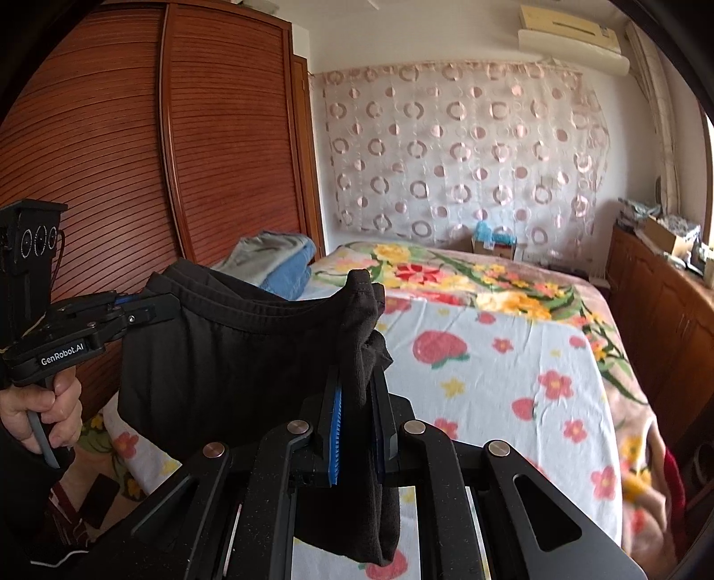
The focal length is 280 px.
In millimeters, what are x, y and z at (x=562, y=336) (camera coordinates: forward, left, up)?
(379, -355, -52)

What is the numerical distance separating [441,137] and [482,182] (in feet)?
1.439

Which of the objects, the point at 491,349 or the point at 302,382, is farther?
the point at 491,349

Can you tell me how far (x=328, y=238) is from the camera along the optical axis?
8.304ft

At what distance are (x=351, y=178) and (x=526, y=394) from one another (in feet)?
7.144

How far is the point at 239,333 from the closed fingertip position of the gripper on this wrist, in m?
0.092

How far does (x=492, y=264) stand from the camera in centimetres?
126.7

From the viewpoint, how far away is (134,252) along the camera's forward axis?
669mm

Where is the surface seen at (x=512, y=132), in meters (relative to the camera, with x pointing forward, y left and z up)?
(1.388, -1.057, 1.177)

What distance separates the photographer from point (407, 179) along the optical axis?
6.329ft

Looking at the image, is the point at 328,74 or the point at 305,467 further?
the point at 328,74

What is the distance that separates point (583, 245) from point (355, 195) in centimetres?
184.8

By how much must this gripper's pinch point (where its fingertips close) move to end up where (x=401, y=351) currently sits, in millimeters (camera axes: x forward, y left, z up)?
(277, -67, -31)

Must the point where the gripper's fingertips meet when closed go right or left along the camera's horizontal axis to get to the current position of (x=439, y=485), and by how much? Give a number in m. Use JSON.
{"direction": "right", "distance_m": 0.018}

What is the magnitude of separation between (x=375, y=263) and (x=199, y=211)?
836 mm

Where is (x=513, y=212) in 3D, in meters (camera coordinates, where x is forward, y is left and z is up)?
(1.676, -1.124, 0.669)

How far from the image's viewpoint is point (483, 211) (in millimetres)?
1787

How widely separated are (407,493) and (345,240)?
7.766 ft

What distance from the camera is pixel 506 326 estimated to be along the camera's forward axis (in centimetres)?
42.7

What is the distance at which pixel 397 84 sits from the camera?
154.4 cm

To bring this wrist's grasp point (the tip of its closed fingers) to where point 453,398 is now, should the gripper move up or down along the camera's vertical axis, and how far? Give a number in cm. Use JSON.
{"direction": "down", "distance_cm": 7.8}

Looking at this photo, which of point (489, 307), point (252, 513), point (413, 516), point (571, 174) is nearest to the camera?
point (252, 513)

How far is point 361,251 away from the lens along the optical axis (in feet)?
4.880

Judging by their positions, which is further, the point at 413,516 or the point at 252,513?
the point at 413,516

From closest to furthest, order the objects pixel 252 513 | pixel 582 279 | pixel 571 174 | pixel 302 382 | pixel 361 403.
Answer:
pixel 252 513 → pixel 361 403 → pixel 302 382 → pixel 582 279 → pixel 571 174

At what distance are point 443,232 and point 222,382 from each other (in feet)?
6.864

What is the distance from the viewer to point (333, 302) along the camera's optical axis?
0.159 m
